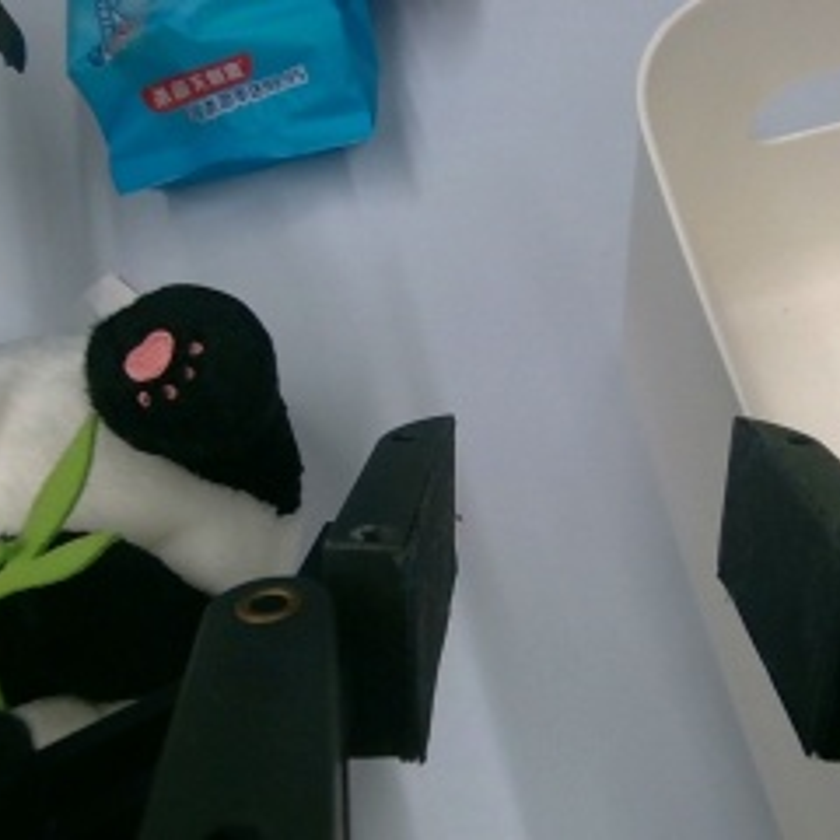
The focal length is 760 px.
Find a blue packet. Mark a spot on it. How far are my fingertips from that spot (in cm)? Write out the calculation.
Where the fingertips would meet: at (577, 464), depth ≈ 11.2 cm
Blue packet: at (225, 85), depth ≈ 30.3 cm
Forward = object depth − fingertip depth = 30.3 − 11.2 = 19.1 cm
Right of the fingertips ≈ -12.6 cm
Down from the fingertips ≈ -14.1 cm
Straight-line distance = √(forward² + right² + down²) = √(19.1² + (-12.6)² + (-14.1)²) = 26.9 cm
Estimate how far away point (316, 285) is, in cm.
32.6
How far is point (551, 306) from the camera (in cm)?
31.5
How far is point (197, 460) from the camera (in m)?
0.202
